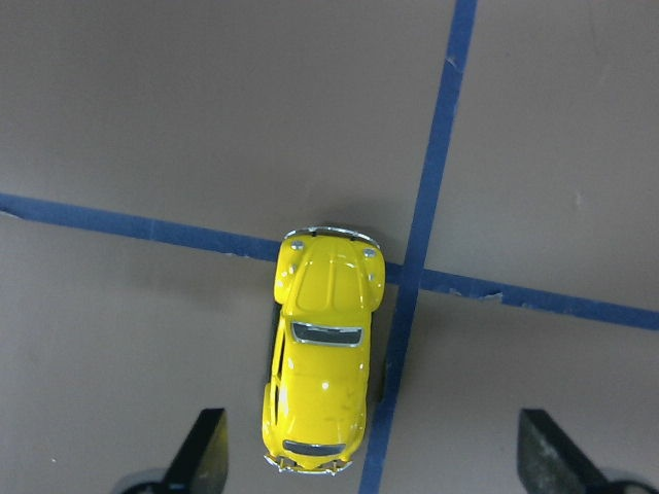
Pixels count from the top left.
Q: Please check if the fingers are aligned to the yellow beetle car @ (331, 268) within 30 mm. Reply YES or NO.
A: NO.
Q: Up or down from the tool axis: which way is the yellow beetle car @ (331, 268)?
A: Up.
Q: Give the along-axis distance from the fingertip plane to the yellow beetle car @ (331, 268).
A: 3.9 cm.
